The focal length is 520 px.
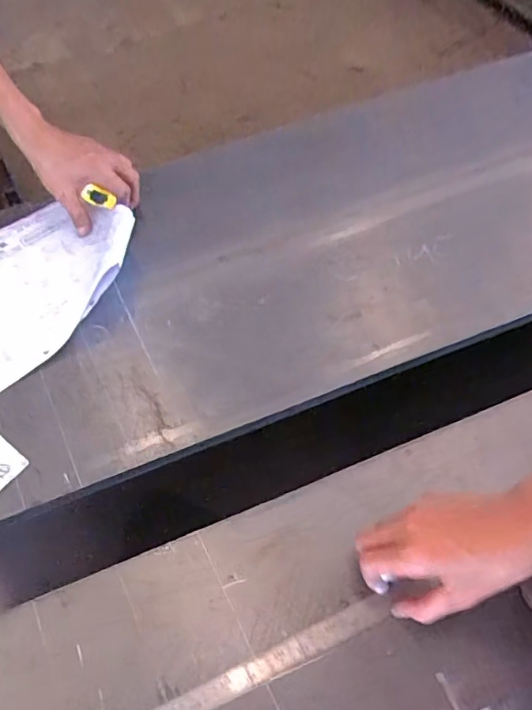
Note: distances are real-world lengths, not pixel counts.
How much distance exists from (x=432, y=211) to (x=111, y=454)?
52.5 cm

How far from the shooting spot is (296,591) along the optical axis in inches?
17.40

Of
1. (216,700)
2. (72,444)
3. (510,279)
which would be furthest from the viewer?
(510,279)

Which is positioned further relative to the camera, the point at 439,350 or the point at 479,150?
the point at 479,150

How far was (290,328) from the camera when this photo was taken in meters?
0.637

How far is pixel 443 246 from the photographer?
28.89 inches

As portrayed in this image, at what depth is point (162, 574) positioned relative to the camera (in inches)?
17.00

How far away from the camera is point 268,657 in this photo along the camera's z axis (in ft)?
1.311

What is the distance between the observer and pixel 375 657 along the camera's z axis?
409mm

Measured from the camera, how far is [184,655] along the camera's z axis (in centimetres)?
39.5

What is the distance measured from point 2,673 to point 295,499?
30.1cm

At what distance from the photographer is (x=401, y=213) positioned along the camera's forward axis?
77.0 centimetres

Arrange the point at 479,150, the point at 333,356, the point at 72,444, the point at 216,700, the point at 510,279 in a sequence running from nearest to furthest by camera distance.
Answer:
the point at 216,700, the point at 72,444, the point at 333,356, the point at 510,279, the point at 479,150

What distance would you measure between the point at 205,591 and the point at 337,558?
126 millimetres

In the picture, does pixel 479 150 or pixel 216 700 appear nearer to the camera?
pixel 216 700

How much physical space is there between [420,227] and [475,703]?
553 mm

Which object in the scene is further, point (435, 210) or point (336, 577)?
point (435, 210)

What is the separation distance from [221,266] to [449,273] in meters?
0.278

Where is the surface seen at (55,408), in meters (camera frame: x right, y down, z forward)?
(-0.230, 0.060, 0.540)

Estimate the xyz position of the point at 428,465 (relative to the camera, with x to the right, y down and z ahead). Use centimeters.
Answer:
(15.5, 11.4, 53.0)

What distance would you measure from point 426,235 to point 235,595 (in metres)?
0.516

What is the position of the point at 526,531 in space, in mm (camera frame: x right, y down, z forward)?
(177, 127, 375)

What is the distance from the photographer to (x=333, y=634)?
41.5cm
